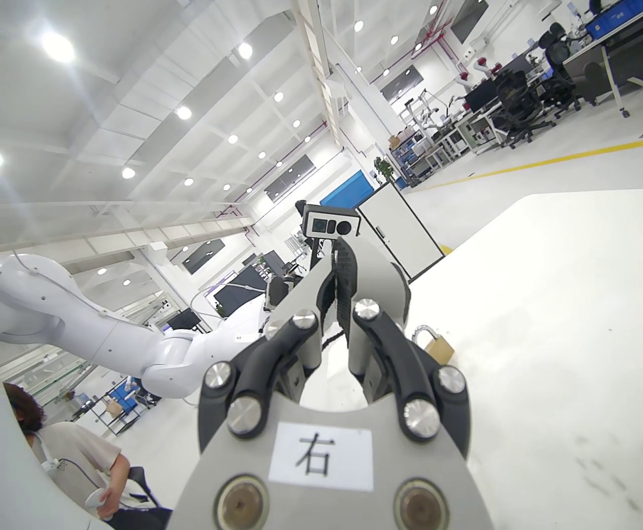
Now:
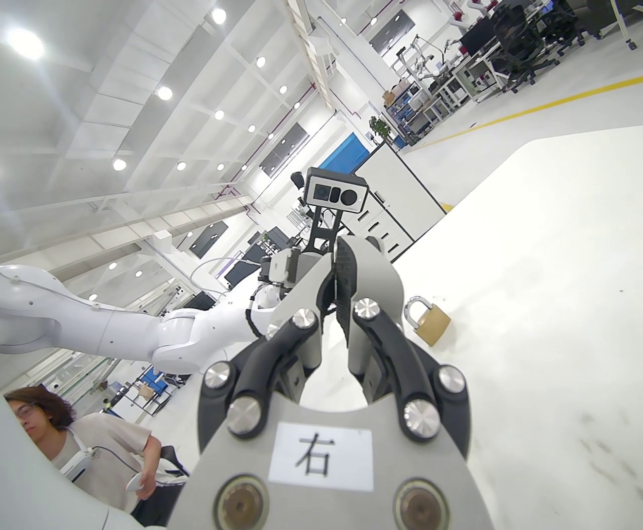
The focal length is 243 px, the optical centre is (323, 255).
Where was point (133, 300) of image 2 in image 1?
[116, 309]
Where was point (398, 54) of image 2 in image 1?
[406, 104]
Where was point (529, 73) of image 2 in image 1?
[527, 132]
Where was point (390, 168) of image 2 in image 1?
[393, 205]
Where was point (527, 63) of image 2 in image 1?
[525, 123]
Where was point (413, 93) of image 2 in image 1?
[417, 140]
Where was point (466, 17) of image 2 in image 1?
[471, 77]
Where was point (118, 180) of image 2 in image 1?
[124, 188]
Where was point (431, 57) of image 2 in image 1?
[436, 110]
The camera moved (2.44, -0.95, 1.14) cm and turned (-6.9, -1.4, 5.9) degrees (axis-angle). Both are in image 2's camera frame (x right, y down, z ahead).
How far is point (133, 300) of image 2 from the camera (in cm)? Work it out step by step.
Same point in image 1: (116, 309)
Lens distortion: too large to triangulate
Depth: about 474.1 cm
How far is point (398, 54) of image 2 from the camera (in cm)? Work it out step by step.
Same point in image 1: (406, 104)
Lens distortion: too large to triangulate
Depth: about 485.7 cm
